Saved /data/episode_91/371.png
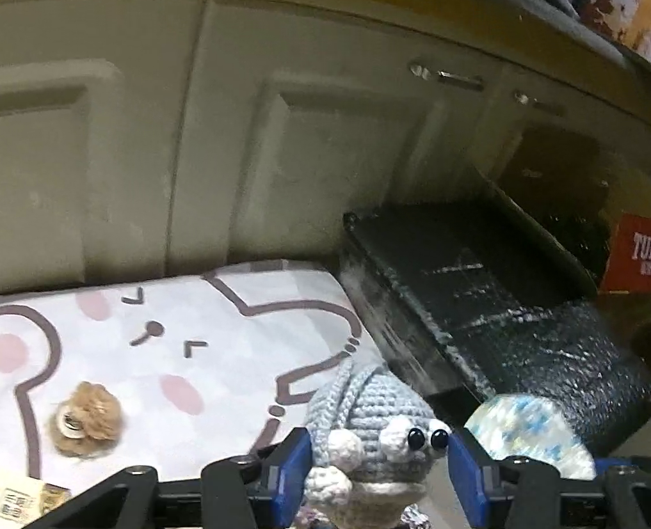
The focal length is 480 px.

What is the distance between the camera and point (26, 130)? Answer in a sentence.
The picture puts point (26, 130) at a depth of 33.4 centimeters.
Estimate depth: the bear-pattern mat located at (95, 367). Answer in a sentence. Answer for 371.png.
The bear-pattern mat located at (95, 367) is at a depth of 37.8 centimeters.
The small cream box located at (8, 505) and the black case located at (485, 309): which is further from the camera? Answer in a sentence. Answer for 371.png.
Of the two, the small cream box located at (8, 505) and the black case located at (485, 309), the farther is the black case.
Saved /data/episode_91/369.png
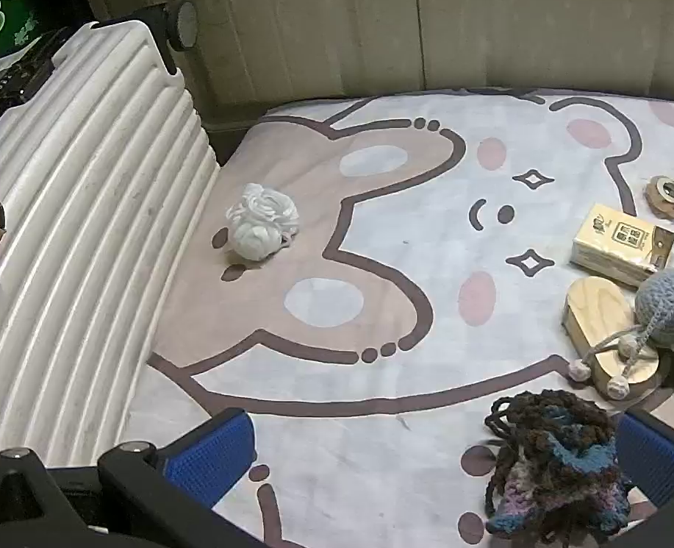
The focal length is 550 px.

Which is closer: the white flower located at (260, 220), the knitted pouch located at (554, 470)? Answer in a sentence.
Depth-wise, of the white flower located at (260, 220) and the knitted pouch located at (554, 470), the nearer is the knitted pouch.
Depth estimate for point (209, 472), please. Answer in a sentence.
Relative to the camera, point (209, 472) sits at a depth of 11.6 centimeters.
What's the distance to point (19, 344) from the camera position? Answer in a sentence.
Relative to the camera, point (19, 344) sits at a depth of 31.2 centimeters.
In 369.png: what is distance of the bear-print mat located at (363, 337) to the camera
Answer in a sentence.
The bear-print mat located at (363, 337) is at a depth of 39.8 centimeters.
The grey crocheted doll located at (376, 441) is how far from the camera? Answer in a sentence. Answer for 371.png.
Along the camera's viewing axis, the grey crocheted doll located at (376, 441) is 13.4 centimeters out.
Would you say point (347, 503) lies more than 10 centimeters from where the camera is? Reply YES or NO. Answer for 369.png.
YES
